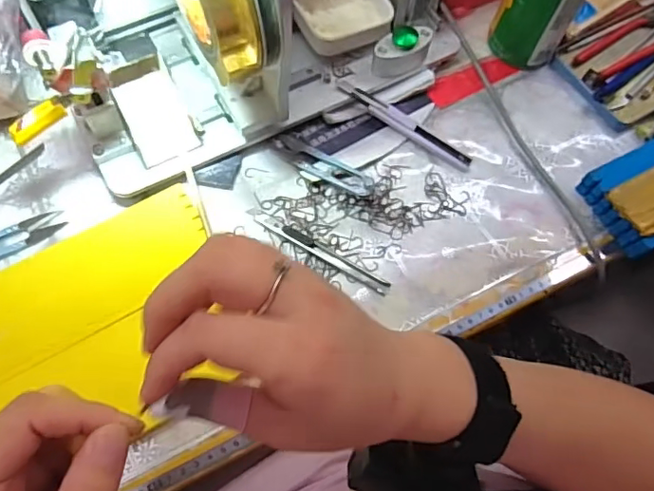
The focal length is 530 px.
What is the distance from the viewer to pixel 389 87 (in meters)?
0.481

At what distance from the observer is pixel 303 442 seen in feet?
0.699

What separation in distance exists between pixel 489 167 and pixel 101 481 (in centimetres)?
39.0

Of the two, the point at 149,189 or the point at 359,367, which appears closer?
the point at 359,367

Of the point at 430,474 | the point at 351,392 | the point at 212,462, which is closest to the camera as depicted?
the point at 351,392

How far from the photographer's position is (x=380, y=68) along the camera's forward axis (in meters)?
0.481

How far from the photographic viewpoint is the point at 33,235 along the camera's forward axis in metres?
0.422

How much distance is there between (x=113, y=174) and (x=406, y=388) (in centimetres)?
31.1

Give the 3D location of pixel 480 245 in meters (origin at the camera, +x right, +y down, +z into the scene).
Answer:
(0.126, 0.000, 0.441)

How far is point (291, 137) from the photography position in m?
0.463

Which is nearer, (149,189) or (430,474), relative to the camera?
(430,474)

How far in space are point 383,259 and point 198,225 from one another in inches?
5.93

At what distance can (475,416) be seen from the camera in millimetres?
251

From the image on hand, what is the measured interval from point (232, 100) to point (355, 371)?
0.300 meters

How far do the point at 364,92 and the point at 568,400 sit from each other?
303 mm

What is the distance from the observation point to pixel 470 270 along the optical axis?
16.96 inches

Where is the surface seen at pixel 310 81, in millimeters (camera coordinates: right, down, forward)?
(-15, -146, 476)

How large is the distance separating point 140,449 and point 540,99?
45.5cm

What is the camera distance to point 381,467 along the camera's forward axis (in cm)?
27.4

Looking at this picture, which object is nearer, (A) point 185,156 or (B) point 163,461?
(B) point 163,461

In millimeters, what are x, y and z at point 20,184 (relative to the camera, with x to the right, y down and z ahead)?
(-257, -51, 442)

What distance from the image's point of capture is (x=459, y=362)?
26.2 centimetres

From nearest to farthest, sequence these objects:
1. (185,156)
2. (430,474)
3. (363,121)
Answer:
(430,474) → (185,156) → (363,121)
